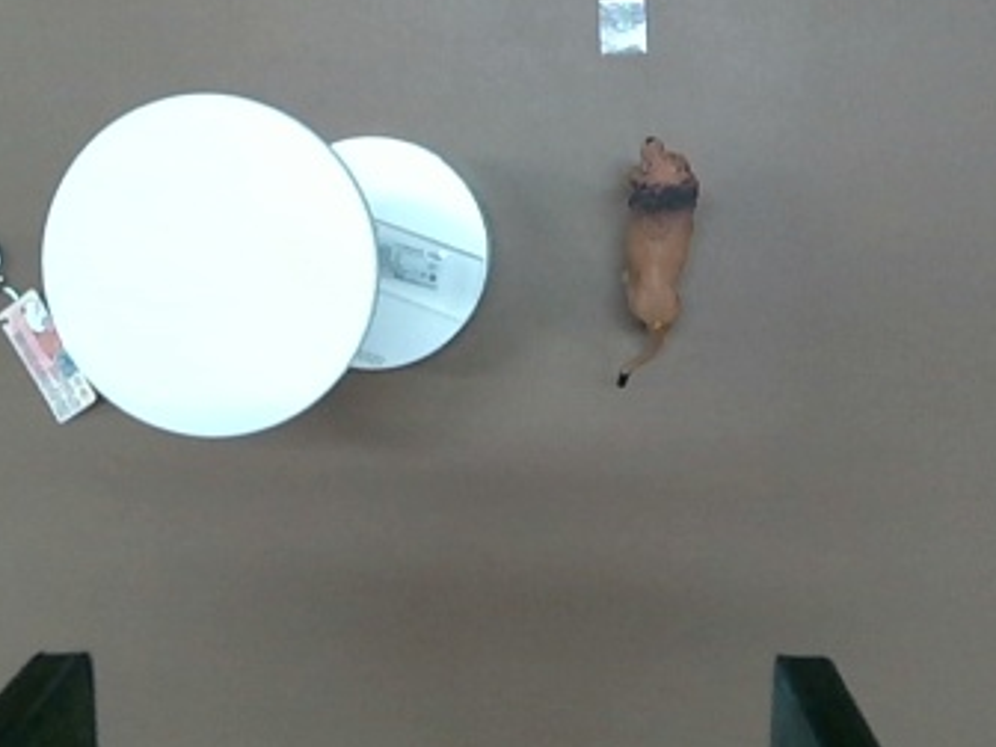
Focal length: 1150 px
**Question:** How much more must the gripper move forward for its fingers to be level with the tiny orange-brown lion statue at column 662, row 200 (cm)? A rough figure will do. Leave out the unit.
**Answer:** 38

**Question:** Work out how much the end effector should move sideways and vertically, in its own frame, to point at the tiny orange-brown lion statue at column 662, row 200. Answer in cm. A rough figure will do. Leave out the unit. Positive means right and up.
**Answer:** 8, 5

